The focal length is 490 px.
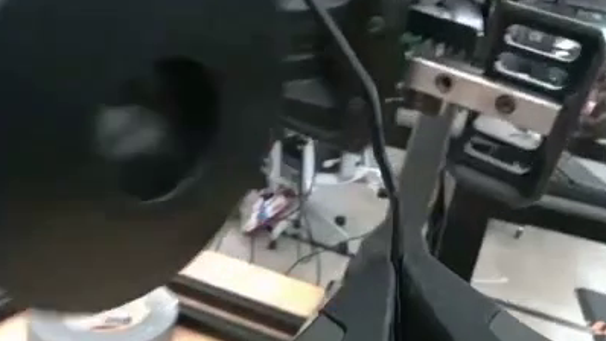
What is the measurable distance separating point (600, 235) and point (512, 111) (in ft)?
2.61

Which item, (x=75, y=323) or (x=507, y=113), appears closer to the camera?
(x=507, y=113)

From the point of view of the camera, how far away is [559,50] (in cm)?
13.8

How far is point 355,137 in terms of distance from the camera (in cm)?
15.7

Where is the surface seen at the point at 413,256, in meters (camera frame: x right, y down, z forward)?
(0.022, 0.017, 0.096)

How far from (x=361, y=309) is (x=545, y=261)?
10.891 feet

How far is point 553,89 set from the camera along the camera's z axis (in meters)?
0.14

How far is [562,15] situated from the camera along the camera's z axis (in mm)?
136

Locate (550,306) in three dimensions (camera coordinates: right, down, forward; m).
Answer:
(1.262, 0.696, 2.377)

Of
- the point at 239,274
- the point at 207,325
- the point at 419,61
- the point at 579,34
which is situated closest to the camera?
the point at 579,34

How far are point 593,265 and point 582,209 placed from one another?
2.71 meters

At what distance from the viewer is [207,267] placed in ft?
2.28

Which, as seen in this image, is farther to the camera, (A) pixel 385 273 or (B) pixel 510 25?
(B) pixel 510 25

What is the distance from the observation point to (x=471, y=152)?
0.525ft

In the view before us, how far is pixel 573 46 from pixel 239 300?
53.3 cm

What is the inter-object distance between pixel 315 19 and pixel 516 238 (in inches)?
137.93

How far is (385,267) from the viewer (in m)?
0.09

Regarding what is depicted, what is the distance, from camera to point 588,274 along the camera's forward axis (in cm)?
286.4

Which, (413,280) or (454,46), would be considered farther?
(454,46)

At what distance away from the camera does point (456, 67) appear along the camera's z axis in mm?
154

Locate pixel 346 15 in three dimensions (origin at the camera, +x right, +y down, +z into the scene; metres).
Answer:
(0.013, -0.044, 0.141)

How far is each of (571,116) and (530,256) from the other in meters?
3.20

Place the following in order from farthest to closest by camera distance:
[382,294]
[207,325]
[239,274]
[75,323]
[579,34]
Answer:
[239,274] > [207,325] > [75,323] > [579,34] > [382,294]
